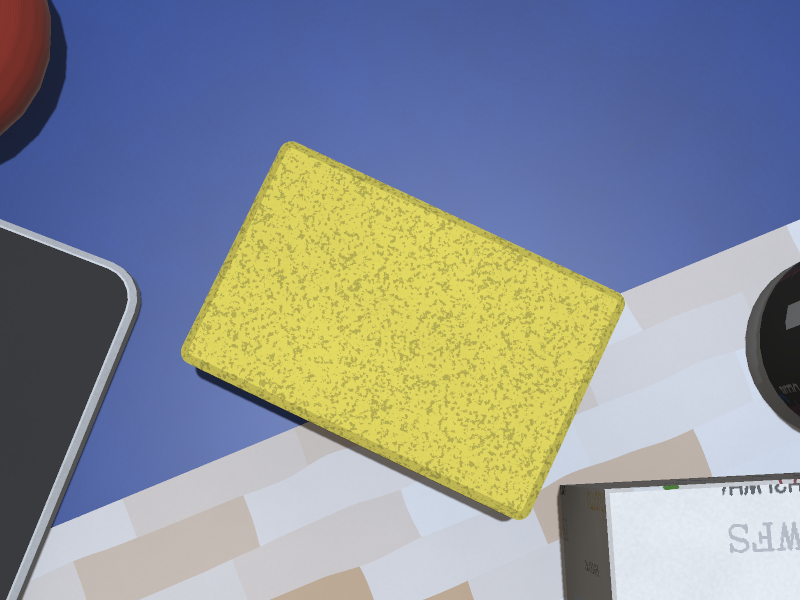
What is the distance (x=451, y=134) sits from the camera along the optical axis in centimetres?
36.3

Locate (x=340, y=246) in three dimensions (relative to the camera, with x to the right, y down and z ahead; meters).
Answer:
(-0.014, -0.012, 0.317)

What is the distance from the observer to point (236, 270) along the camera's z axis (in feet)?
1.039

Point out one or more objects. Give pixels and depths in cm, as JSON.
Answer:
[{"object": "sponge", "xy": [404, 329], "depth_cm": 31.5}]

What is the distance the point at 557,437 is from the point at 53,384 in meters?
0.126

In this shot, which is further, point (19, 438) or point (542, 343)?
point (19, 438)

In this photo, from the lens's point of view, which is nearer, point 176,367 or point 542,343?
point 542,343

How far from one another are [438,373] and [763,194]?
0.107m

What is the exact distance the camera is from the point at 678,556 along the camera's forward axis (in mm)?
270

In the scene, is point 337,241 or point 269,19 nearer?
point 337,241

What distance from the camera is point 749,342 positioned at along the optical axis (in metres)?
0.351

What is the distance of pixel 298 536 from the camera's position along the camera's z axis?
0.350m

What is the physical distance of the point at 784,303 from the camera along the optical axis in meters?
0.322

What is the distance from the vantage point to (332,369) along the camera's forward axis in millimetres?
314

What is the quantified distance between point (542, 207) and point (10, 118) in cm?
13.4

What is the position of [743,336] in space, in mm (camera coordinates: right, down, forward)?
(87, 9, 356)

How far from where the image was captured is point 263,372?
1.030 ft

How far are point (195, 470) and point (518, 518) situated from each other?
88 mm
